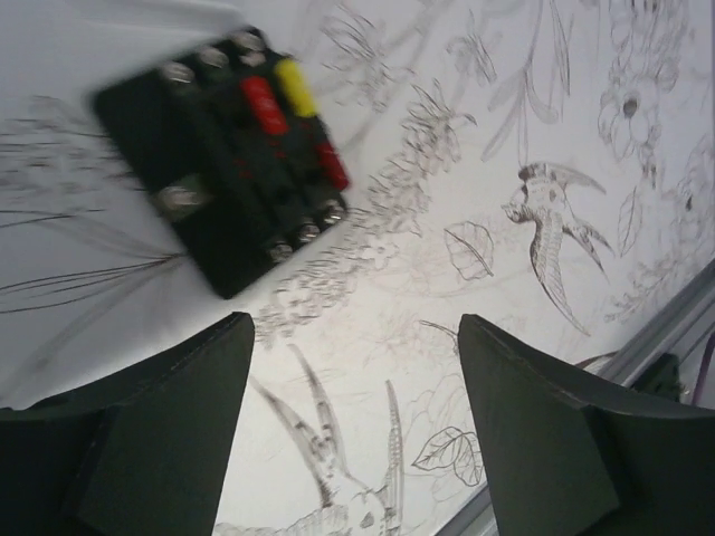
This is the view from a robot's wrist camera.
Estimate depth: the fuse box at 217,158.
Answer: 5.8 inches
Is the distance from the camera to pixel 640,472 smaller than the distance from the camera to pixel 99,181? Write 1 for yes and 0 for no.
Answer: 1
Give the depth of pixel 20,310 relative to the camera.
Answer: 5.5 inches
Tell me the distance between pixel 222,414 and the fuse box at 217,158.
Answer: 3.3 inches
Looking at this photo, what's the depth of pixel 222,414?
Answer: 4.7 inches
